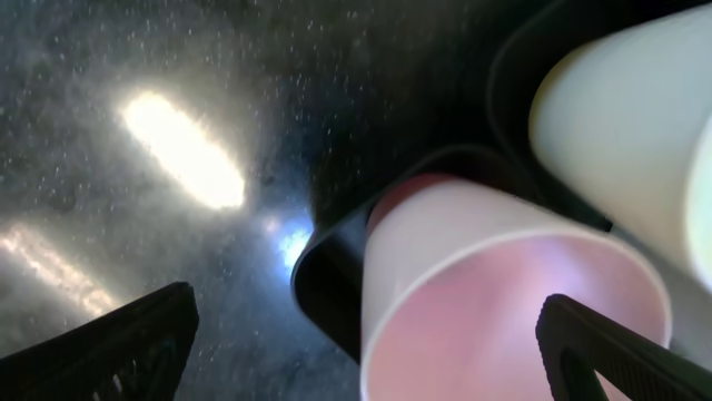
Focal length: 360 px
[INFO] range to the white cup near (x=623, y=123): 3.8 inches
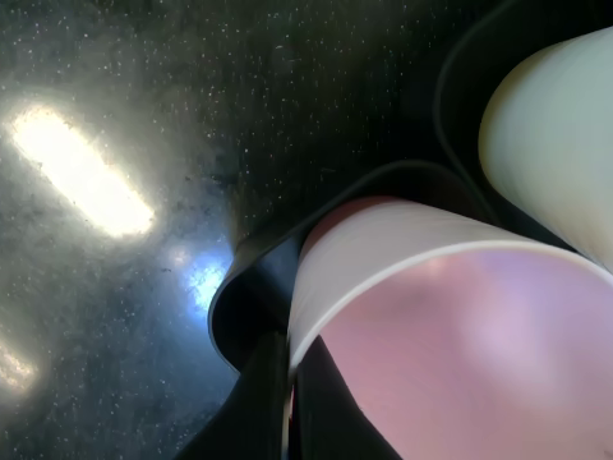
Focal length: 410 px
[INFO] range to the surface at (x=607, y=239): 4.0 inches
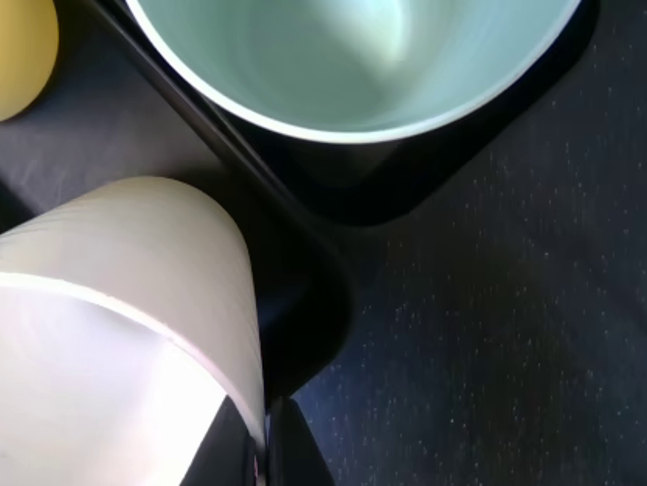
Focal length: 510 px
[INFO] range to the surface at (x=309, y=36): 6.1 inches
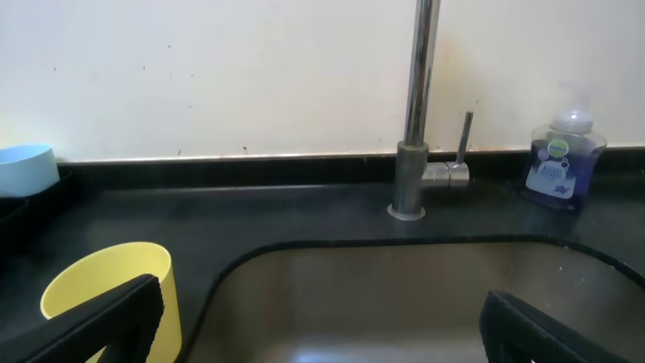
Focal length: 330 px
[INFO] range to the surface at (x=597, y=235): 13.2 inches
